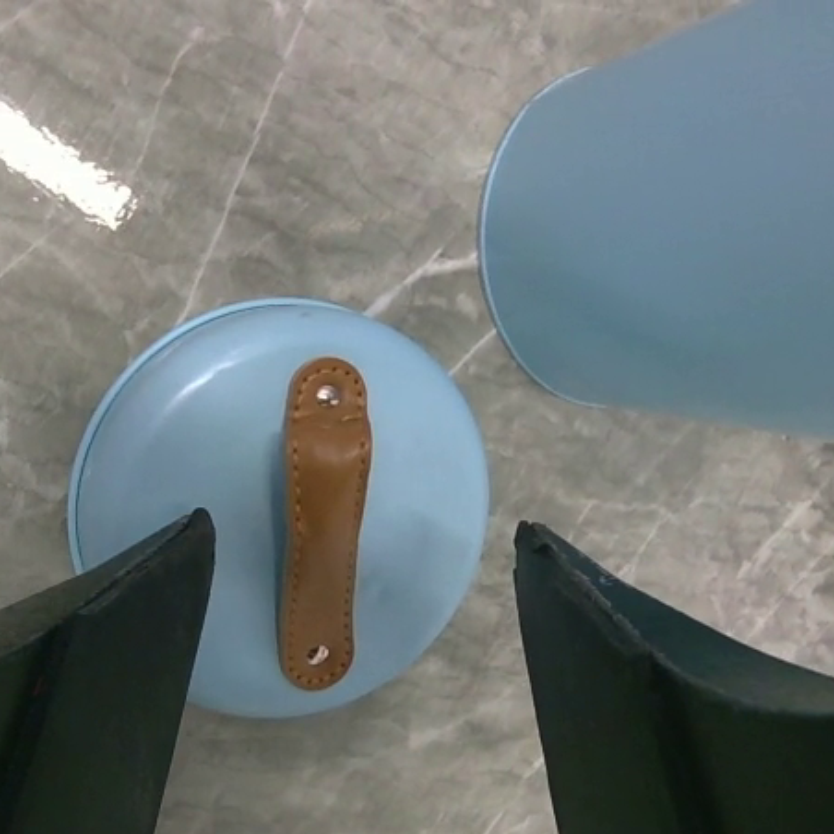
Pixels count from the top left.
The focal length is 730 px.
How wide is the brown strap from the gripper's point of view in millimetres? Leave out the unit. 18
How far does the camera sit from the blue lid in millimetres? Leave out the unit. 164
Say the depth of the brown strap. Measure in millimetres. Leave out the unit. 161
